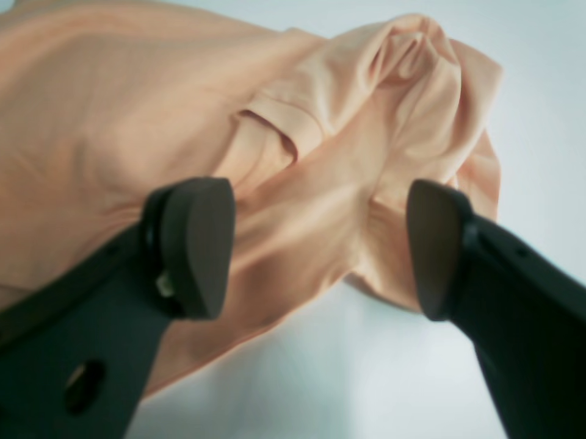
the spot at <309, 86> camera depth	225 millimeters
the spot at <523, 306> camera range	61 millimeters
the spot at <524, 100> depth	250 millimeters
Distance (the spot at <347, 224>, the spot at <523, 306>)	142 millimeters
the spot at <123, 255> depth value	76 millimeters
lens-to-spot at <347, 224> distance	202 millimeters
